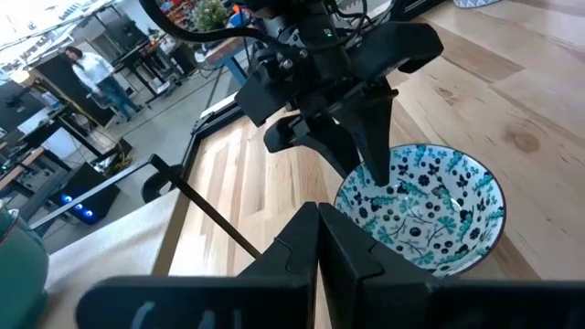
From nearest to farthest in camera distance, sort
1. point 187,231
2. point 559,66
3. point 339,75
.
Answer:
point 339,75 → point 559,66 → point 187,231

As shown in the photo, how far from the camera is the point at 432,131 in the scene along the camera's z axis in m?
0.347

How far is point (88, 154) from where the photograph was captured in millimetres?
3727

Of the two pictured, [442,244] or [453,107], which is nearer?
[442,244]

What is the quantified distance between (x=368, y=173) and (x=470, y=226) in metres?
0.090

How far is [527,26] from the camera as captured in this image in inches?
15.42

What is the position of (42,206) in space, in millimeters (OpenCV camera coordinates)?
(-2594, 410, 3010)

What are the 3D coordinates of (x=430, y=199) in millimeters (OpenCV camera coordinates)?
(117, 28, 256)

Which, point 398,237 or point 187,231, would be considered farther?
point 187,231

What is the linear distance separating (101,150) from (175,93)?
5.498 ft

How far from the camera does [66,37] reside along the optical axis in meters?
4.157

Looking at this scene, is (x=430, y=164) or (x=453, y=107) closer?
(x=430, y=164)

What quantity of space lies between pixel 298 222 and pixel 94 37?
548.3cm

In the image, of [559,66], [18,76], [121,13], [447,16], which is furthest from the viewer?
[121,13]

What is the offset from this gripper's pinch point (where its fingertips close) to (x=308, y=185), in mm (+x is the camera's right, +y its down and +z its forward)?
(8, 6, 284)

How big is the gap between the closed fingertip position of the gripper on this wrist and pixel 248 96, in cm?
15.3

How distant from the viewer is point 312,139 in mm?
275

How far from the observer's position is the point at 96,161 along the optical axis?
12.129 feet

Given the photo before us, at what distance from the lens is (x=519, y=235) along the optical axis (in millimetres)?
223

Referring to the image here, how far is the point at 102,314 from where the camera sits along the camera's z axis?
3.5cm

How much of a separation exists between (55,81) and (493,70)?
4.794 meters

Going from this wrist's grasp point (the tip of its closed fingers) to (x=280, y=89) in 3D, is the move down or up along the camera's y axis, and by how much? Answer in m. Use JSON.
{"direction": "up", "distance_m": 0.077}

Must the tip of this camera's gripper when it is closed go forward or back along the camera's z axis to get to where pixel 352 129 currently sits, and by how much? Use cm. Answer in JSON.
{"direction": "forward", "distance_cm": 13.2}

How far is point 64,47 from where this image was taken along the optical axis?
4.090m

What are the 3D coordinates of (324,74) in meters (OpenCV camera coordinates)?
(0.024, -0.073, 0.233)

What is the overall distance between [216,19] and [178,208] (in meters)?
1.747

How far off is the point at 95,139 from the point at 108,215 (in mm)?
1276
